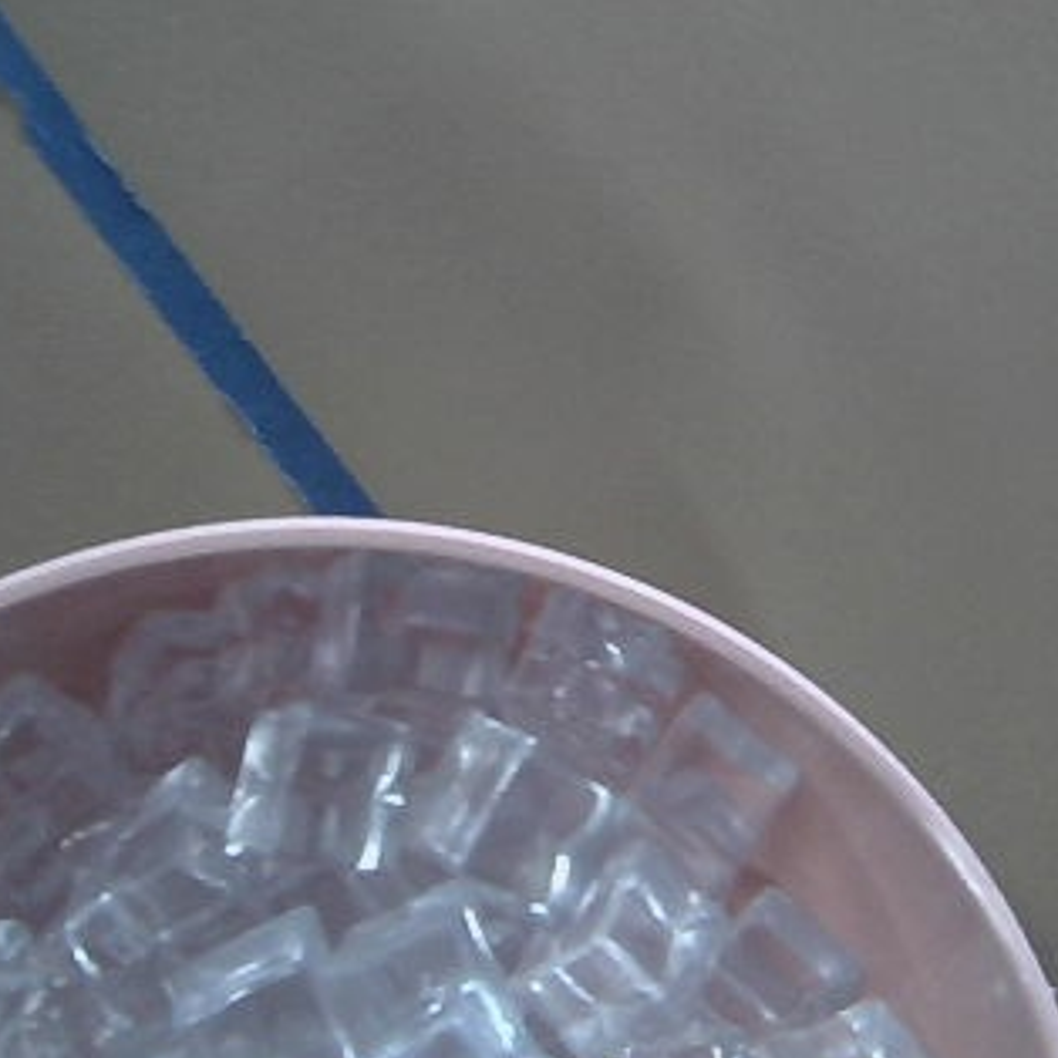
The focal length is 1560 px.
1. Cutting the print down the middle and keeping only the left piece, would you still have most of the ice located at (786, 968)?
No.
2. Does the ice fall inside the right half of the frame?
Yes.
